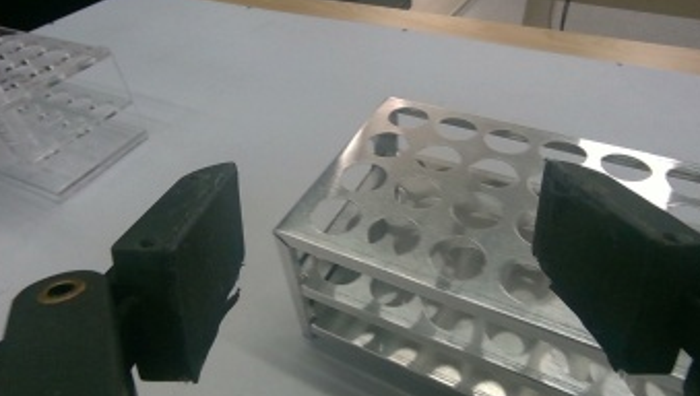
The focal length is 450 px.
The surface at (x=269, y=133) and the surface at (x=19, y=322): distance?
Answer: Looks like 11.3 in.
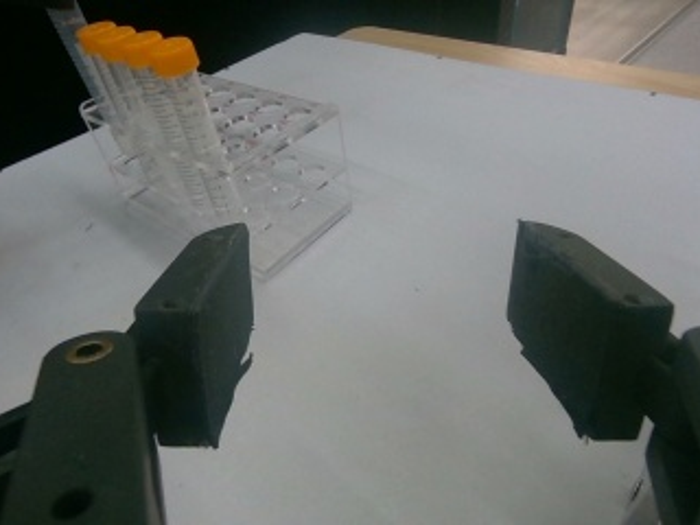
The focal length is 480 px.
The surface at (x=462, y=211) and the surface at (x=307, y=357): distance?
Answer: Looks like 5.4 in.
